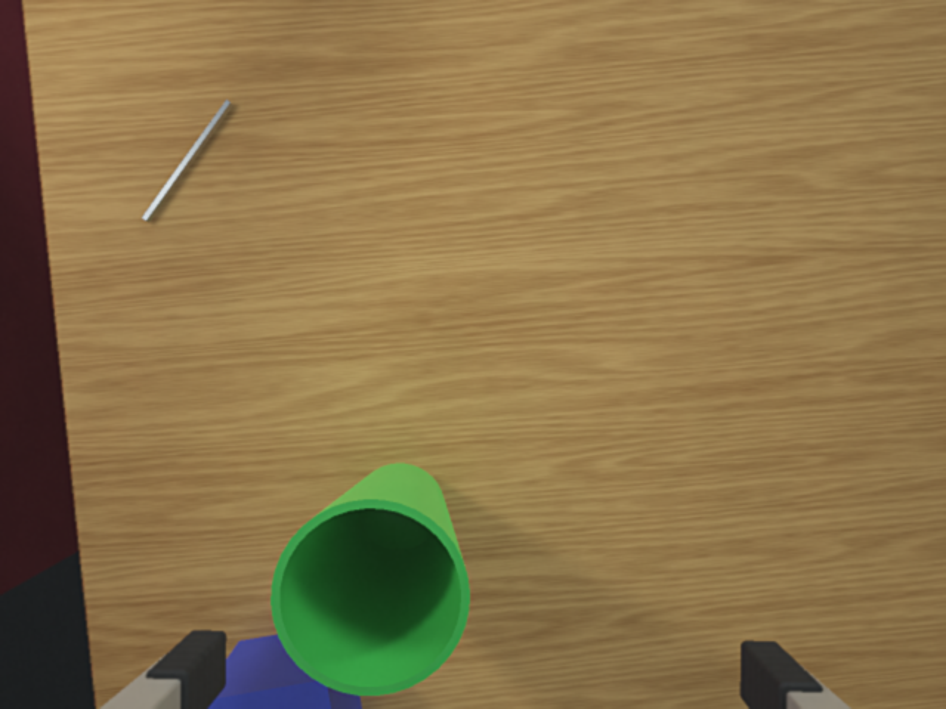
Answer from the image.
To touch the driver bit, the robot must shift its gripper 145 mm to the left, 161 mm up and 182 mm forward.
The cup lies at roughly 287 mm from the camera.
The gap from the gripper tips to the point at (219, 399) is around 236 mm.
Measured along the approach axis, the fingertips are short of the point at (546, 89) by 193 mm.
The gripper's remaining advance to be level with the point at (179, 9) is 183 mm.
